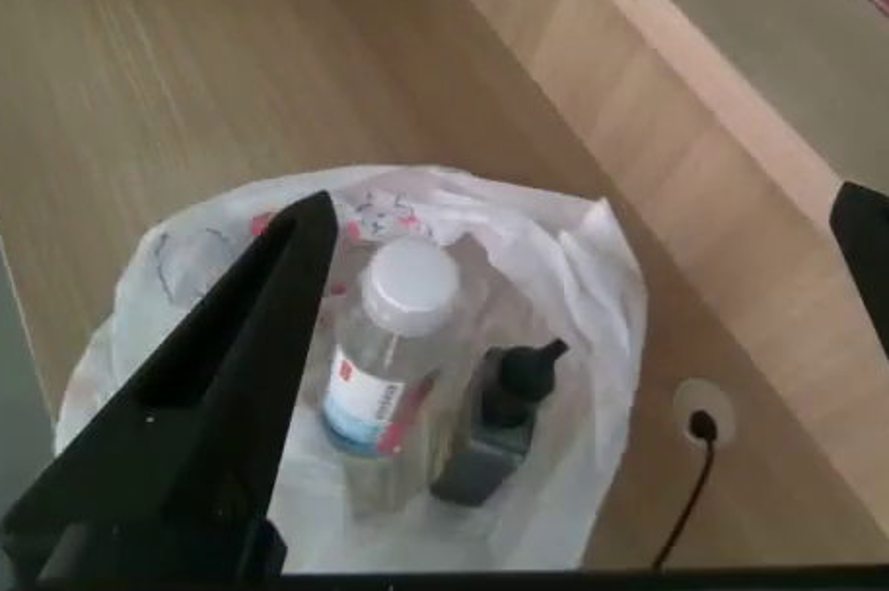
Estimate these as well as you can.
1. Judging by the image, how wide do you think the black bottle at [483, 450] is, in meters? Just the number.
0.041
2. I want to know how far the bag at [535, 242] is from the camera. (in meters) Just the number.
0.389
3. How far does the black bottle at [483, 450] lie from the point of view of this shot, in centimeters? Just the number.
33.5
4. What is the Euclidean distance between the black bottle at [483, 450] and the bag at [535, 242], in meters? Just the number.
0.126
